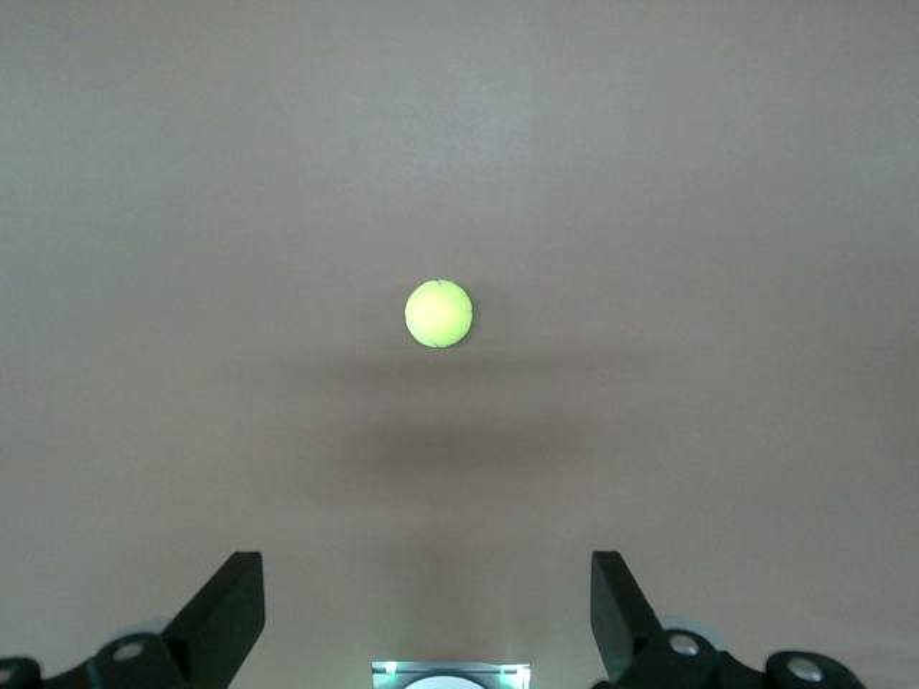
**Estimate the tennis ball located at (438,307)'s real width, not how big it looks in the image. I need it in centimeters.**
The tennis ball located at (438,307): about 6.4 centimeters.

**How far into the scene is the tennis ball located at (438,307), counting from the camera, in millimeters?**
That's 529 millimeters.

